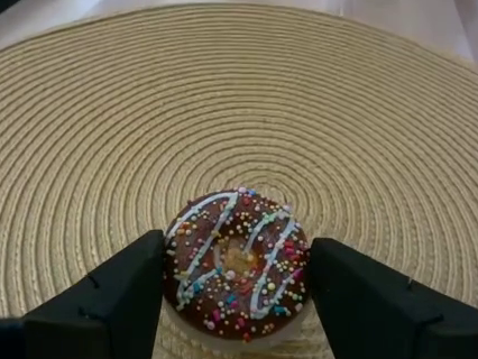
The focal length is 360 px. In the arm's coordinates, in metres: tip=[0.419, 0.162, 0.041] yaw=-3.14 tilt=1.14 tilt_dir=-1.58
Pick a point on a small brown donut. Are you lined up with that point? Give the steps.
Small brown donut: at (237, 261)
Spot straight below the gripper: (240, 248)
Offset right in the picture ≈ -0.002 m
Offset up in the picture ≈ -0.005 m
Picture right, in the arm's axes = (cos(yaw), sin(yaw)) = (cos(-3.14), sin(-3.14)) = (-1.000, -0.002)
Picture up, in the arm's axes = (-sin(yaw), cos(yaw)) = (0.002, -1.000)
Move = offset right * picture right + offset up * picture up = -0.002 * (-1.000, -0.002) + (-0.005) * (0.002, -1.000) = (0.002, 0.005) m
New position = tip + move = (0.419, 0.162) + (0.002, 0.005) = (0.421, 0.167) m
Distance to move = sqrt(0.002^2 + 0.005^2) = 0.005 m
Lined up (within 0.02 m)? 0.005 < 0.02, so yes
